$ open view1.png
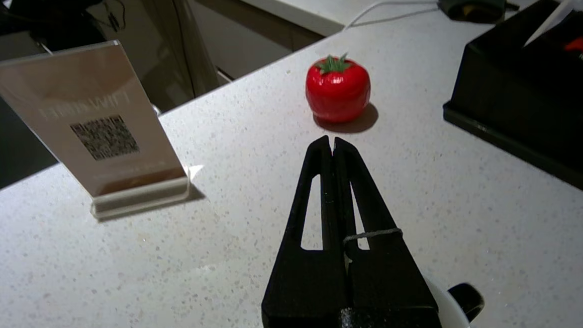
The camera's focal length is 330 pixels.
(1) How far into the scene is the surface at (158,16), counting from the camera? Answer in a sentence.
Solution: It's roughly 57.5 inches from the lens.
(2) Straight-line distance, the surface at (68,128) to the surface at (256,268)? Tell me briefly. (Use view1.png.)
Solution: Somewhere around 7.9 inches.
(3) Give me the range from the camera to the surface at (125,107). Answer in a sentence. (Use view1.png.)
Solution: It's roughly 11.2 inches from the lens.
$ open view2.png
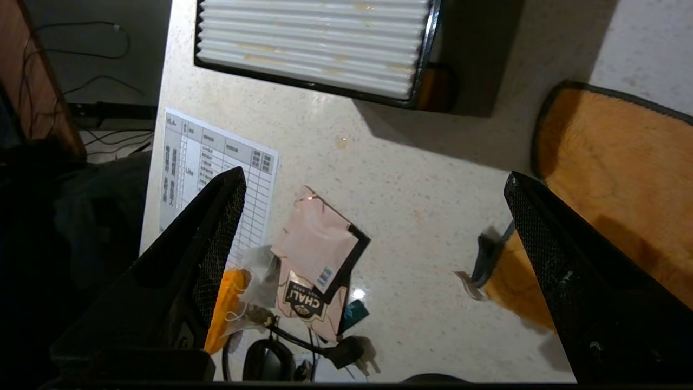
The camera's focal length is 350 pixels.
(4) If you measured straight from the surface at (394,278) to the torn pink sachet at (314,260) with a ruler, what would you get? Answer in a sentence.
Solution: That's roughly 3.4 inches.
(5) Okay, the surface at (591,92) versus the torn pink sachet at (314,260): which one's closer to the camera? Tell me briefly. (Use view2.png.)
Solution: The surface at (591,92).
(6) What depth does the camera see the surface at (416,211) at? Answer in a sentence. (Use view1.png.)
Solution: I'd say 11.8 inches.
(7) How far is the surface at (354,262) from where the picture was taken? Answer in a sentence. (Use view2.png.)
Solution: It's roughly 12.9 inches from the lens.
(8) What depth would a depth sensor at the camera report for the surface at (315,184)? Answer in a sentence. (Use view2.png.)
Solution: The depth is 13.8 inches.
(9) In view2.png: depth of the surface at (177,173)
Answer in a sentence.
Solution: I'd estimate 18.6 inches.
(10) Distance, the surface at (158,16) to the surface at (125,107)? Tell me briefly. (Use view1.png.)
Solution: Estimated: 54.8 inches.
